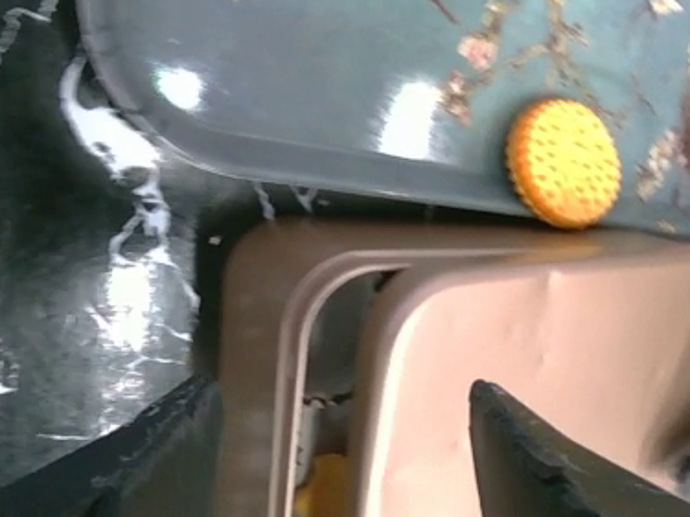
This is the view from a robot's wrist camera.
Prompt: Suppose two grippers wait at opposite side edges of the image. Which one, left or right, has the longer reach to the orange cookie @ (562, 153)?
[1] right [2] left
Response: 2

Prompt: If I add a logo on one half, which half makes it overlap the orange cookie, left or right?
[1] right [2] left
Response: 1

